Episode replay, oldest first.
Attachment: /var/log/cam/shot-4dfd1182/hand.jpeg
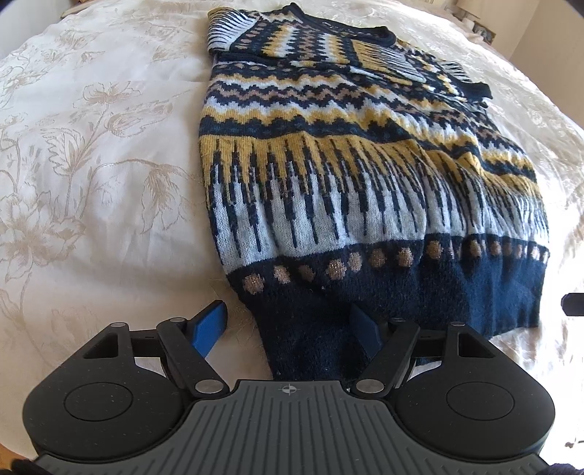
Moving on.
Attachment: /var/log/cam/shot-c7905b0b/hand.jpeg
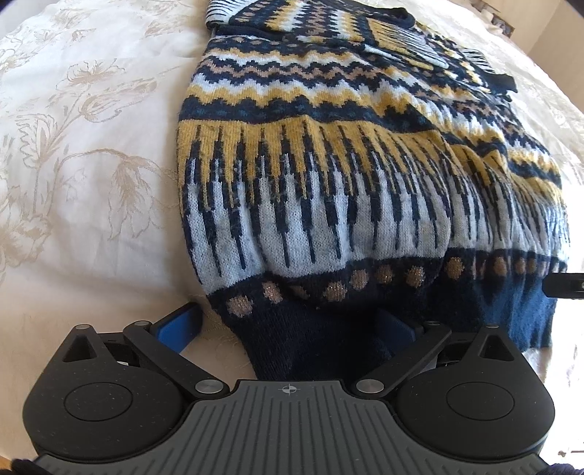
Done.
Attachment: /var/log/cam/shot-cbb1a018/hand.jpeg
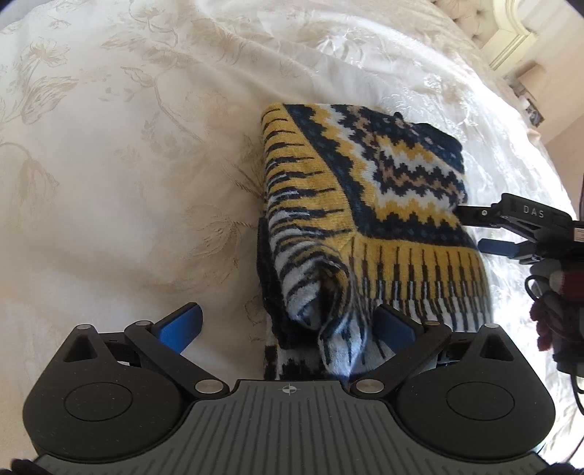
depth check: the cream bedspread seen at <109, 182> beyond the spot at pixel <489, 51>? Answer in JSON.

{"value": false}

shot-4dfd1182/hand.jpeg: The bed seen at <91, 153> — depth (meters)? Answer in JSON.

{"value_m": 0.144}

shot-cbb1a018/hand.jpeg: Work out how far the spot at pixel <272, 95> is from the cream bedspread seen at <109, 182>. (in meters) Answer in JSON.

{"value_m": 0.163}

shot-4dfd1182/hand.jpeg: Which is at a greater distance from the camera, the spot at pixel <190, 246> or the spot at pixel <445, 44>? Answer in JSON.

{"value": "spot at pixel <445, 44>"}

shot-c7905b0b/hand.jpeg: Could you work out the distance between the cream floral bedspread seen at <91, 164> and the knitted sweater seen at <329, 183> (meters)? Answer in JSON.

{"value_m": 0.127}

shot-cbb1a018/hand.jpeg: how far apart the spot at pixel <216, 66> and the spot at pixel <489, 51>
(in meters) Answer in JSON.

{"value_m": 1.771}

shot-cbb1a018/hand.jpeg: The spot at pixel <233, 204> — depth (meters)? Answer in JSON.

{"value_m": 0.183}

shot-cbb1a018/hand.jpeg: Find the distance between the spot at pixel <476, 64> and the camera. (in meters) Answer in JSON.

{"value_m": 0.806}

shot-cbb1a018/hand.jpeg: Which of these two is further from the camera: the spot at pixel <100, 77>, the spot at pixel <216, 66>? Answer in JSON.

{"value": "spot at pixel <216, 66>"}

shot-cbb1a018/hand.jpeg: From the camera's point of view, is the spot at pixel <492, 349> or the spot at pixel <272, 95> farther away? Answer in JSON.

{"value": "spot at pixel <272, 95>"}

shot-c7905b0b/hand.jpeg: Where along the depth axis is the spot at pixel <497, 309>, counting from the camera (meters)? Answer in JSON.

{"value_m": 0.137}

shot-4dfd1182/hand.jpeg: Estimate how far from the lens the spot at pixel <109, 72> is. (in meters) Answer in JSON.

{"value_m": 0.190}

